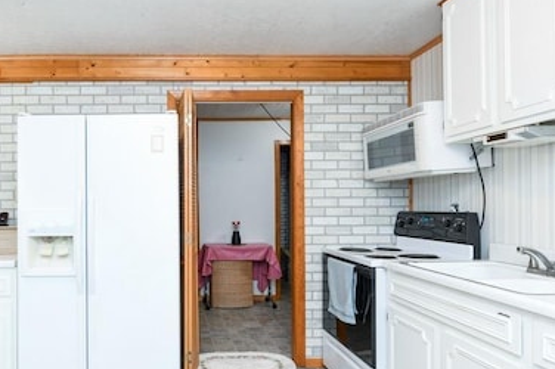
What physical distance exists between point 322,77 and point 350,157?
67 centimetres

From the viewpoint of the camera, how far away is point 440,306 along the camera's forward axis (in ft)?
7.14

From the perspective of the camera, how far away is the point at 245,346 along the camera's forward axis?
3.98 meters

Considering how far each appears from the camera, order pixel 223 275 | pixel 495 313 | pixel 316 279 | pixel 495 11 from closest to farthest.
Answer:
1. pixel 495 313
2. pixel 495 11
3. pixel 316 279
4. pixel 223 275

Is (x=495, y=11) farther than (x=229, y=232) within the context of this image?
No

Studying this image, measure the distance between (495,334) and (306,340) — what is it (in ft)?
6.44

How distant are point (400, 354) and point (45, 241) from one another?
2131 mm

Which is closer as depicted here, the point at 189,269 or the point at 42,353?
the point at 42,353

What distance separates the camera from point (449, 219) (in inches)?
118

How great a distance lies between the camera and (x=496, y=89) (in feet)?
7.56

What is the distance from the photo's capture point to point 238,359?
3614 millimetres

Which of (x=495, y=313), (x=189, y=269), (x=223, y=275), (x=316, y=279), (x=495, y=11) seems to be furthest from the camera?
(x=223, y=275)

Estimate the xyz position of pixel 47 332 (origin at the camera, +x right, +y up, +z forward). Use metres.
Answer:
(-1.32, -0.86, 2.36)

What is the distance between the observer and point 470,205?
3.01 m

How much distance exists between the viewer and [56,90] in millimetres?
3294

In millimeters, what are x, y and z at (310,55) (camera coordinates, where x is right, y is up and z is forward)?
(232, 991, 3572)

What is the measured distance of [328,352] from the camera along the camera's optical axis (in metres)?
3.42

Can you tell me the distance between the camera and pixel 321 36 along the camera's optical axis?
3177 mm

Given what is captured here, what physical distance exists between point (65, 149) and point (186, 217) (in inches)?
35.5

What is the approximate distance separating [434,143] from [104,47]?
2316mm

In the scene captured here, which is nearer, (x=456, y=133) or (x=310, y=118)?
(x=456, y=133)

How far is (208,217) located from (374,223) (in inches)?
109

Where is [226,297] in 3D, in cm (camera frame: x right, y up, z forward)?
(-64, -140, 542)
